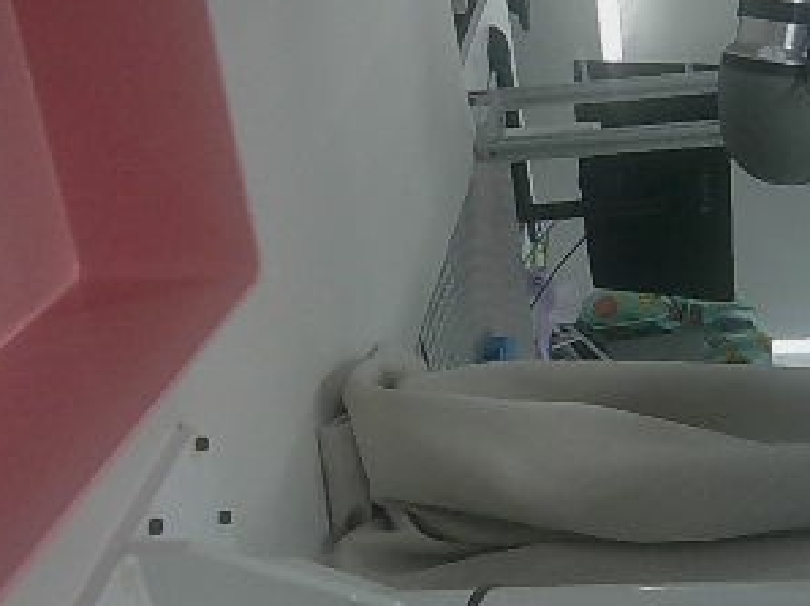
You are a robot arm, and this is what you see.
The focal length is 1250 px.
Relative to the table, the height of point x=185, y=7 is 9.1 cm.
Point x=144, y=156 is 5.3 cm above the table.
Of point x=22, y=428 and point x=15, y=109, point x=15, y=109 is lower.
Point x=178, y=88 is 7.8 cm above the table.
